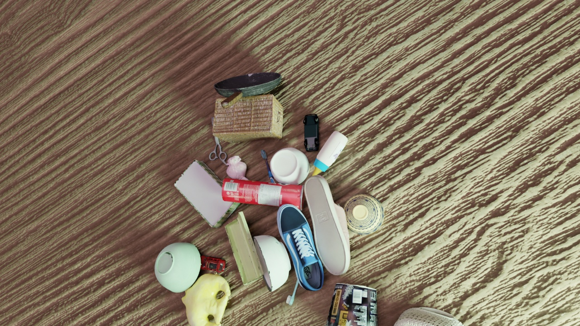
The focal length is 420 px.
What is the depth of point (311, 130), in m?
1.20
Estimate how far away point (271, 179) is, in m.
1.23
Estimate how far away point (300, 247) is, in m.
1.06
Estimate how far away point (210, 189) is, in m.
1.26
